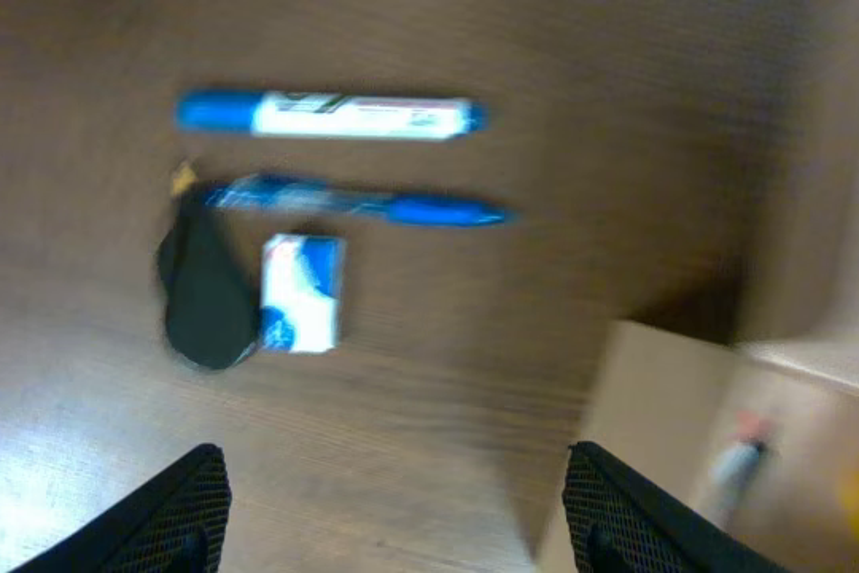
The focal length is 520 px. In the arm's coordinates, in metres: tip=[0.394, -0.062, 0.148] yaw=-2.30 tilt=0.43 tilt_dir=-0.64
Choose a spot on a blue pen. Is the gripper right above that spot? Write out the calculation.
Blue pen: pixel (263, 191)
Going straight down, the gripper lands at: (414, 346)
Gap right in the picture ~ -0.074 m
Gap up in the picture ~ 0.074 m
Picture right, in the arm's axes = (cos(yaw), sin(yaw)) = (cos(-2.30), sin(-2.30)) = (-0.666, -0.746)
Picture up, in the arm's axes = (-sin(yaw), cos(yaw)) = (0.746, -0.666)
Move = gap right * picture right + gap up * picture up = -0.074 * (-0.666, -0.746) + 0.074 * (0.746, -0.666) = (0.104, 0.006) m
Target = tip + move = (0.394, -0.062) + (0.104, 0.006) = (0.498, -0.056) m
Length of the move = sqrt(0.104**2 + 0.006**2) = 0.104 m
Lined up (within 0.02 m)? 0.104 >= 0.02, so no
